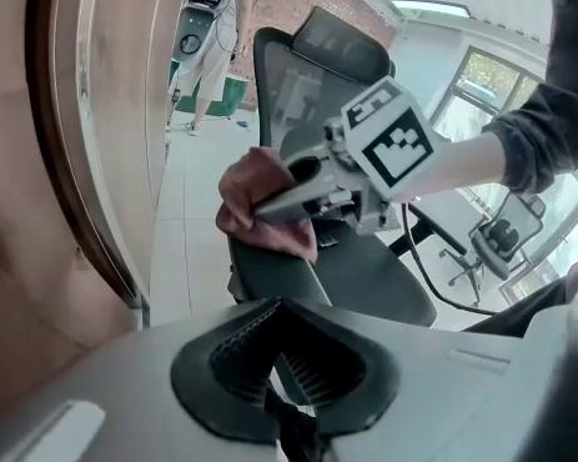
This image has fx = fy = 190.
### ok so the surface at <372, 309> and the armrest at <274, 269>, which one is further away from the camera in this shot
The surface at <372, 309> is further.

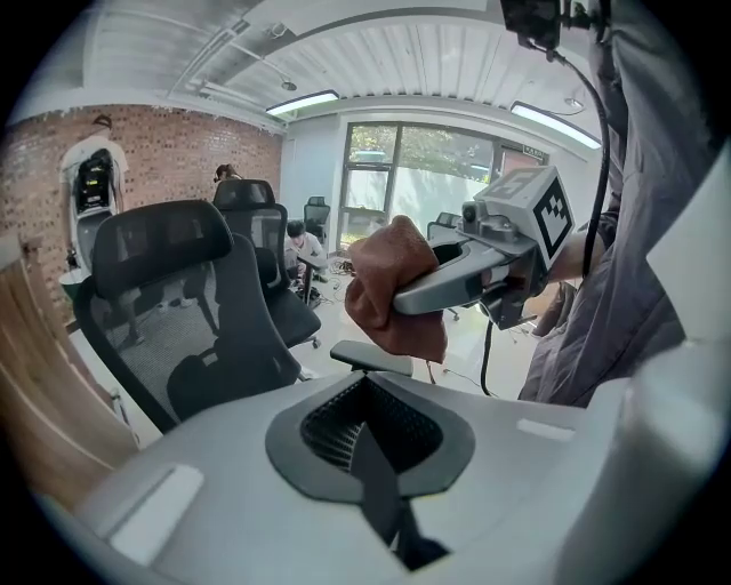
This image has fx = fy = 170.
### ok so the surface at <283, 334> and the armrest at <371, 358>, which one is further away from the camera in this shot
The surface at <283, 334> is further.

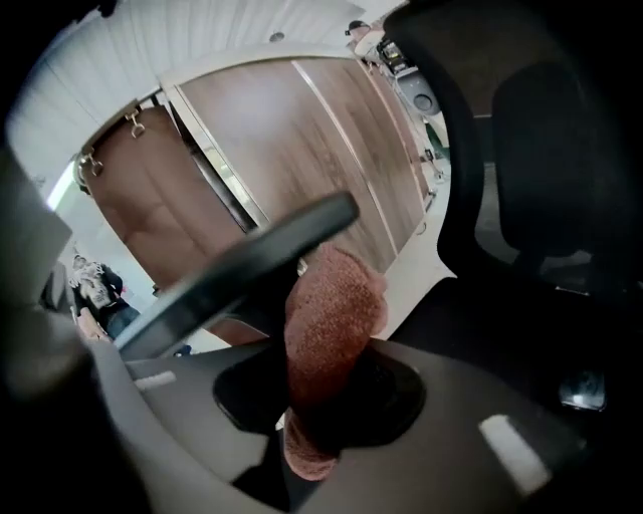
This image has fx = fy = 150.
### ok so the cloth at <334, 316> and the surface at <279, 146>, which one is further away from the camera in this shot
The surface at <279, 146> is further.

